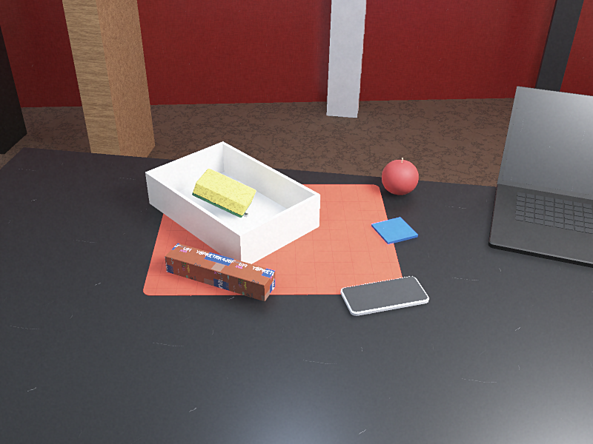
The segment joining the tile at [393, 230] and the phone at [384, 295] has a length of 0.20 m.
The segment joining the surface at [551, 300] and the sponge at [224, 192] has a length of 0.64 m.
The segment joining the box at [221, 271] and the surface at [226, 197] has a length of 0.22 m.
The segment joining the surface at [397, 407] and the surface at [588, 109] has a length of 0.82 m.
The segment joining the surface at [528, 5] and the surface at [187, 209] has a length of 3.01 m.
